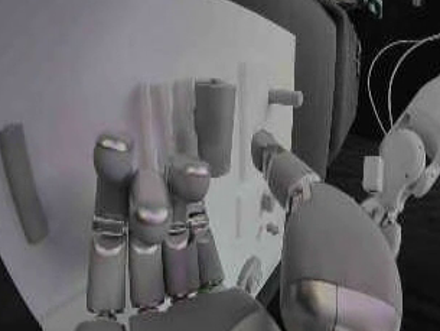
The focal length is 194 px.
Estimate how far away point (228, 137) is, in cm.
15.1
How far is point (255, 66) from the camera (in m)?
0.20
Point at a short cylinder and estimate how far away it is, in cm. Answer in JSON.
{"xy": [215, 124], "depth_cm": 13.9}
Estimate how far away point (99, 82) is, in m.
0.10
